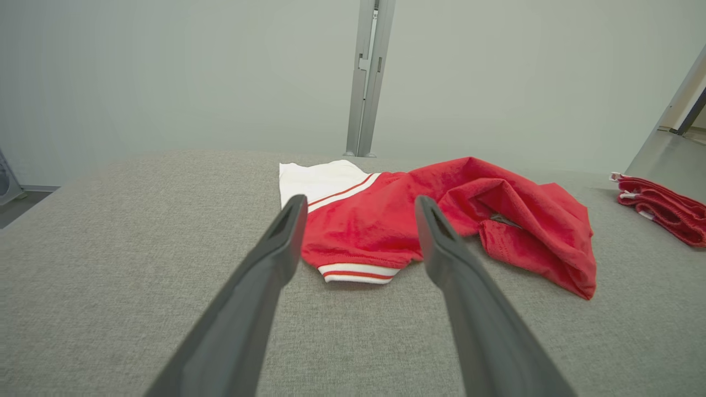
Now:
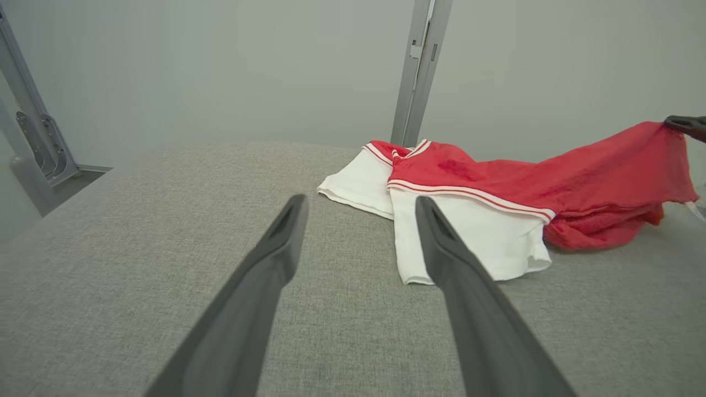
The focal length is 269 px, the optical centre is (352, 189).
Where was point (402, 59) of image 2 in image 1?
[352, 71]
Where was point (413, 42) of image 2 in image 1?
[360, 55]
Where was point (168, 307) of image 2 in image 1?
[130, 298]
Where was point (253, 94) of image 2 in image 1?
[209, 106]
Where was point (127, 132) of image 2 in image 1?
[76, 149]
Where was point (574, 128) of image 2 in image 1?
[506, 130]
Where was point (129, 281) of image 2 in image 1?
[91, 279]
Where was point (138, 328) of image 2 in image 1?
[102, 317]
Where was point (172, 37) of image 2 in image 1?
[123, 53]
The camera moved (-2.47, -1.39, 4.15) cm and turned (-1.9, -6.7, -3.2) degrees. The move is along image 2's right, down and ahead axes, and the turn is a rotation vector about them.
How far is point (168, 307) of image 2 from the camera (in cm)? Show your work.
In image 1: (130, 298)
Lens distortion: too large to triangulate
Depth ~ 18.2 cm
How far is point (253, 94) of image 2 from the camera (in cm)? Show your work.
In image 1: (209, 106)
Lens distortion: small
With the camera's turn undone = (209, 106) rotated by (1.9, 6.7, 3.2) degrees = (251, 94)
Shift in x = 251 - 253 = -2 px, too small to triangulate
Depth ~ 68.3 cm
